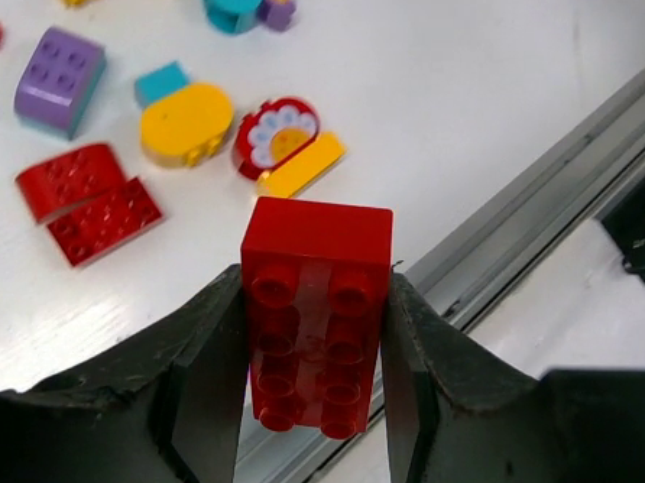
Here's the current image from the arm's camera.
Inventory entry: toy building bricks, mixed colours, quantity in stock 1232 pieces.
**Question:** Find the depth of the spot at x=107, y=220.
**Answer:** 14.0 inches or so.

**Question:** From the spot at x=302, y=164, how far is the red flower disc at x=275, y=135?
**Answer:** Straight line: 1.1 inches.

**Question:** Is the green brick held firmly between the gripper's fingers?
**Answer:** The brick between the gripper's fingers is red, not green.

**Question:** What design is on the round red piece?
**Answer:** It has a flower with pale petals and a yellow centre.

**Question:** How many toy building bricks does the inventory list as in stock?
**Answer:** 1232 pieces

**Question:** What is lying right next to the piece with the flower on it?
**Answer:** A narrow yellow block is lying right next to it.

